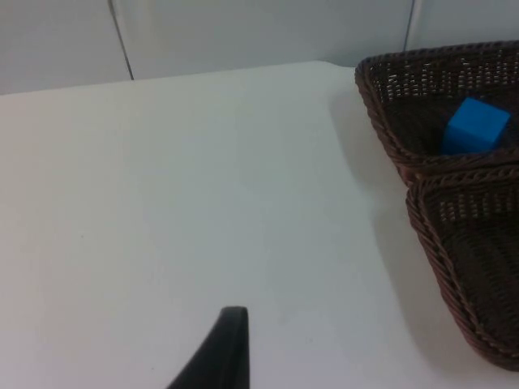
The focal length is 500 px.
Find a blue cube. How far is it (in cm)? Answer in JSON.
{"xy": [476, 125], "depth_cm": 51.8}
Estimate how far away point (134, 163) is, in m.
0.596
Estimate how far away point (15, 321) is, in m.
0.463
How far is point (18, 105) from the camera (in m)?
0.678
